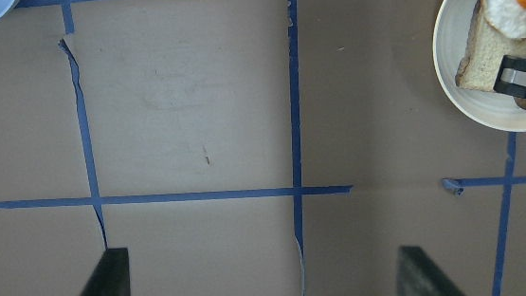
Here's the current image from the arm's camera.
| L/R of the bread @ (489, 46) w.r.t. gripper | Right |
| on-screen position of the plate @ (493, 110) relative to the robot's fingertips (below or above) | Above |
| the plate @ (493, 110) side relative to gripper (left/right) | Right |
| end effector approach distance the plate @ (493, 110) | 31.0 cm |
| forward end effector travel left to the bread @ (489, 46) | 29.6 cm |
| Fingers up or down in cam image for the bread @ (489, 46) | Up |
